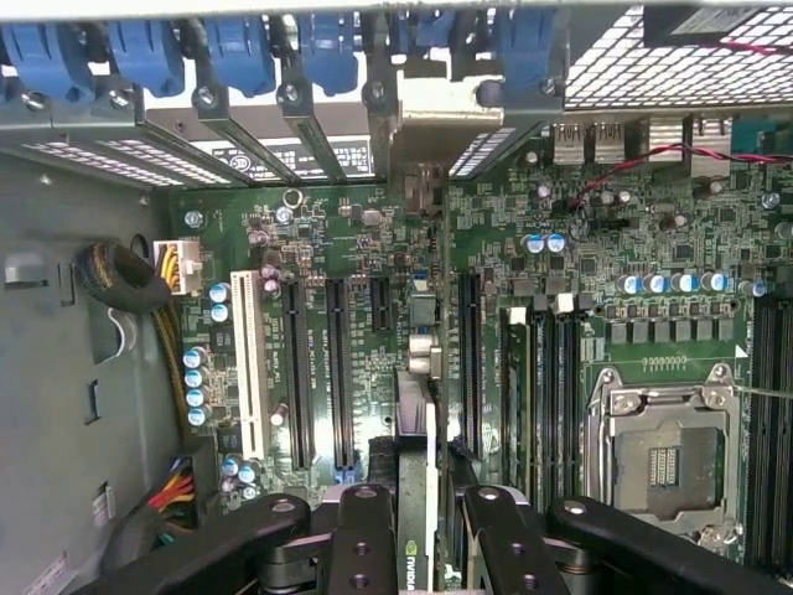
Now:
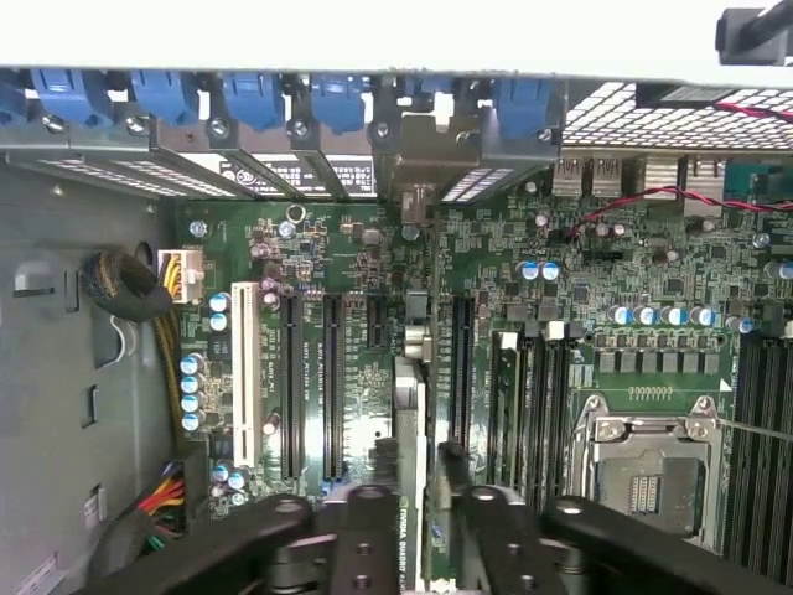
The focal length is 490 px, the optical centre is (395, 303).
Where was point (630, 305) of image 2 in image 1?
[639, 274]
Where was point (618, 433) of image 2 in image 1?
[634, 405]
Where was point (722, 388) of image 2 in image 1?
[738, 354]
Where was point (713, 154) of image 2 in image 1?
[718, 111]
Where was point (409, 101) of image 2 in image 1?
[404, 58]
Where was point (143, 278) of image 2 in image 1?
[139, 269]
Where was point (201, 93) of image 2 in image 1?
[186, 61]
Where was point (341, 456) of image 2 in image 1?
[352, 444]
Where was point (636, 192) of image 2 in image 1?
[640, 154]
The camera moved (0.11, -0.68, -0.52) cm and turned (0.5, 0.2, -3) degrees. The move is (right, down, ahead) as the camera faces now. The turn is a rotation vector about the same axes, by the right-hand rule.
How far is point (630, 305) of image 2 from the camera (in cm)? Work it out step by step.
In image 1: (639, 274)
Lens distortion: small
With the camera's turn undone = (639, 274) rotated by (-0.5, -0.2, 3) degrees = (638, 291)
Parallax in y = 291 - 305 = -14 px
Pixels from centre = 291 - 303 = -12 px
Depth = (focal length × move down - pixels from centre × move ahead) / parallax = (490 × (-0.68) - (-12) × (-0.52)) / (-14) = (-333.2 - 6.24) / (-14) = -339.44 / (-14) = 24.2 cm
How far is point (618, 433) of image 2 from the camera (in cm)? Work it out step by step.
In image 1: (634, 405)
Lens distortion: small
With the camera's turn undone = (634, 405) rotated by (-0.5, -0.2, 3) degrees = (627, 422)
Parallax in y = 422 - 433 = -11 px
Pixels from centre = 422 - 303 = 119 px
Depth = (focal length × move down - pixels from centre × move ahead) / parallax = (490 × (-0.68) - 119 × (-0.52)) / (-11) = (-333.2 - (-61.88)) / (-11) = -271.32 / (-11) = 24.7 cm
